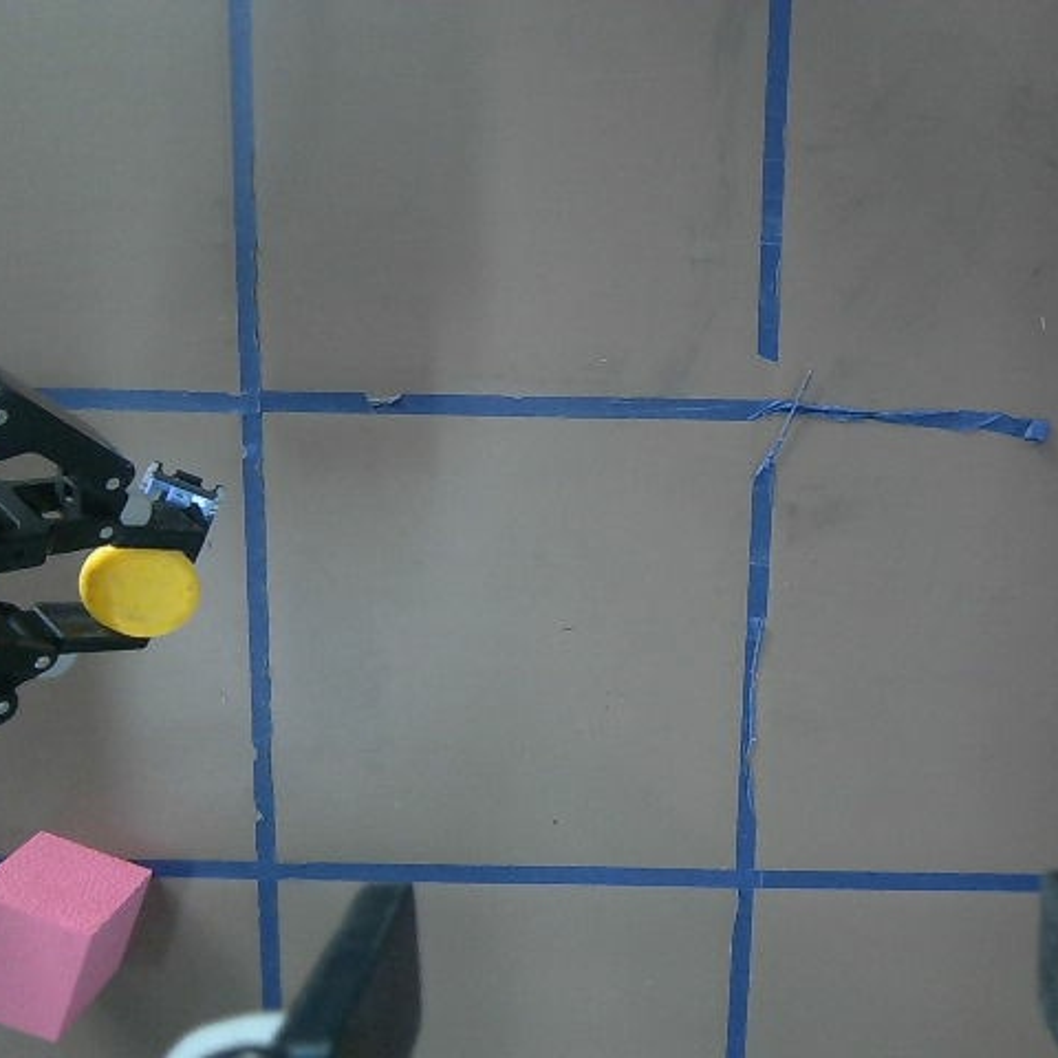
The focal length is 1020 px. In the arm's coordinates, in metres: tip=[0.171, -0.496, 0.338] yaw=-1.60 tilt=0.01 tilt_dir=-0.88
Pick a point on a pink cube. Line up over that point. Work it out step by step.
Pink cube: at (47, 920)
Where the gripper would land: (669, 586)
Gap right in the picture ≈ -0.284 m
Gap up in the picture ≈ -0.139 m
Picture right, in the arm's axes = (cos(yaw), sin(yaw)) = (cos(-1.60), sin(-1.60)) = (-0.029, -1.000)
Picture up, in the arm's axes = (-sin(yaw), cos(yaw)) = (1.000, -0.029)
Move = gap right × picture right + gap up × picture up = -0.284 × (-0.029, -1.000) + (-0.139) × (1.000, -0.029) = (-0.131, 0.288) m
New position = tip + move = (0.171, -0.496) + (-0.131, 0.288) = (0.040, -0.208) m
Length of the move = √((-0.131)² + 0.288²) = 0.316 m
Lined up to begin with (within 0.02 m)? 0.316 ≥ 0.02, so no
